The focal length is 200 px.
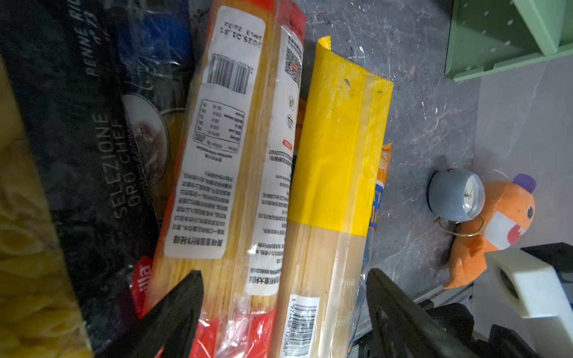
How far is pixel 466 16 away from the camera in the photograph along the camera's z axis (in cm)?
34.2

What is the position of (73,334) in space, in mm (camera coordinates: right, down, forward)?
(-92, 66, 86)

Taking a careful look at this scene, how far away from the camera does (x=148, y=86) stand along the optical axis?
0.130 meters

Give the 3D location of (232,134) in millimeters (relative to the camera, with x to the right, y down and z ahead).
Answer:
(-36, -22, 135)

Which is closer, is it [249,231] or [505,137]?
[249,231]

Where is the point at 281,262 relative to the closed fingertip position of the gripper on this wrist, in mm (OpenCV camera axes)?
(-2, 9, 46)

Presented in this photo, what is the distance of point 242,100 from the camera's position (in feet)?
0.461

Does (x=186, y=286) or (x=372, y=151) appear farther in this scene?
(x=372, y=151)

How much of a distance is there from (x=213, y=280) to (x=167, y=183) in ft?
0.225

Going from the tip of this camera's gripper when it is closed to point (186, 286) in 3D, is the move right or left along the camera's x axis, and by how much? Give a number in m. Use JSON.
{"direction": "left", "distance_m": 0.040}

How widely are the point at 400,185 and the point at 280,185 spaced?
0.259 metres

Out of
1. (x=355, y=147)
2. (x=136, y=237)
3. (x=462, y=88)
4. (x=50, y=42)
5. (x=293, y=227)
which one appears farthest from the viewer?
(x=462, y=88)

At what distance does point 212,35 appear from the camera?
141mm

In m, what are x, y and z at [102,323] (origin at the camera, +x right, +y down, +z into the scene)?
(-0.087, 0.068, 0.095)

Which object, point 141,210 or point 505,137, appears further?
point 505,137

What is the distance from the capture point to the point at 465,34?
343 millimetres

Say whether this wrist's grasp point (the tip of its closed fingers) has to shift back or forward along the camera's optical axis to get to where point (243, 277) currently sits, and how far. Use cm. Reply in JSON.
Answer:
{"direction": "forward", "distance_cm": 3.1}

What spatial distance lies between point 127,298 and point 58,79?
0.099m

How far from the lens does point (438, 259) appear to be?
0.400m

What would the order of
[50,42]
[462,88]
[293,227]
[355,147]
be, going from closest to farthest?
[50,42] < [293,227] < [355,147] < [462,88]

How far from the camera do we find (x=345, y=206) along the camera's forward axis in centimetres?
16.3

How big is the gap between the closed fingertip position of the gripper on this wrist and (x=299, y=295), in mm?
58

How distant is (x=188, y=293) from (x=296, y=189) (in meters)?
0.092

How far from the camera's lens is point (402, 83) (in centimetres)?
30.7

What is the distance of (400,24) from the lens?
29.6 cm

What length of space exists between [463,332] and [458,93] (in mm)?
401

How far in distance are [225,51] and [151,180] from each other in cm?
9.7
